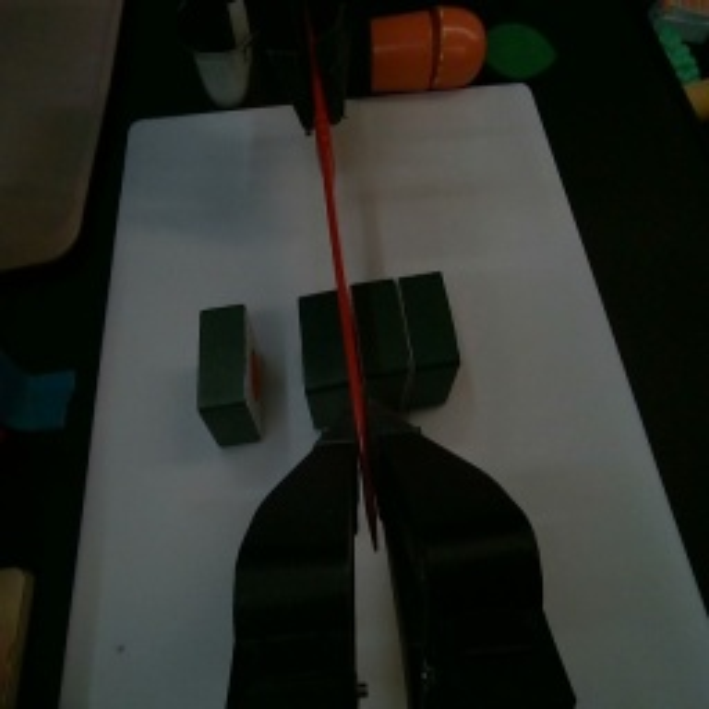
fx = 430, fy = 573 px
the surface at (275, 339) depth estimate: 22 cm
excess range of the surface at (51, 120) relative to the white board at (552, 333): 5 cm
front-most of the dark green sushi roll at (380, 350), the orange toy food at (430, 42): the dark green sushi roll
